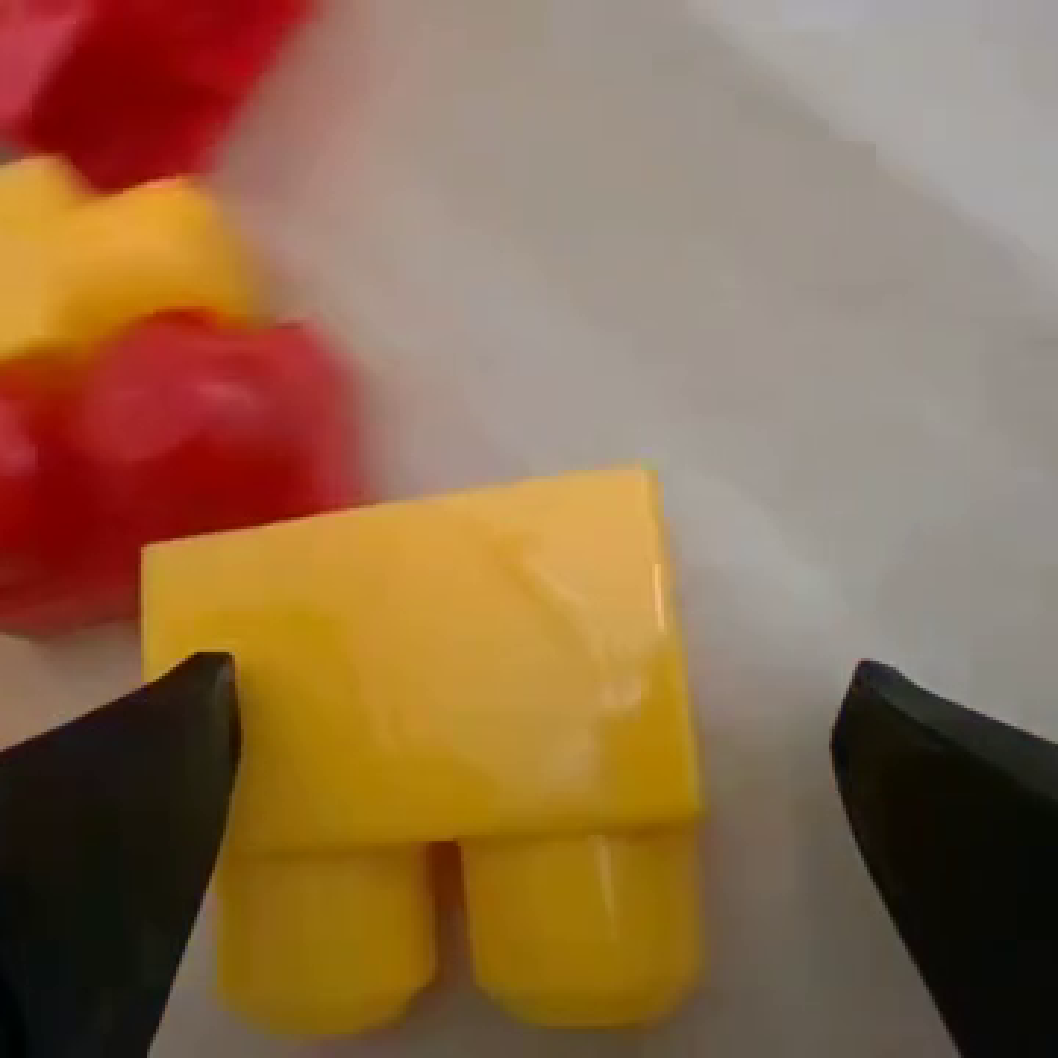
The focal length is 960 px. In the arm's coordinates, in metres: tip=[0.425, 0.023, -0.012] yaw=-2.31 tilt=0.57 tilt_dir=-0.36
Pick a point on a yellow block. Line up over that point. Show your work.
Yellow block: pixel (427, 697)
Going straight down, the gripper lands at: (547, 694)
Offset right in the picture ~ -0.011 m
Offset up in the picture ~ 0.000 m
Picture right, in the arm's axes = (cos(yaw), sin(yaw)) = (cos(-2.31), sin(-2.31)) = (-0.674, -0.739)
Picture up, in the arm's axes = (-sin(yaw), cos(yaw)) = (0.739, -0.674)
Move = offset right * picture right + offset up * picture up = -0.011 * (-0.674, -0.739) + 0.000 * (0.739, -0.674) = (0.007, 0.008) m
Target = tip + move = (0.425, 0.023) + (0.007, 0.008) = (0.432, 0.031) m
Distance to move = sqrt(0.007**2 + 0.008**2) = 0.011 m
Lined up already (within 0.02 m)? 0.011 < 0.02, so yes
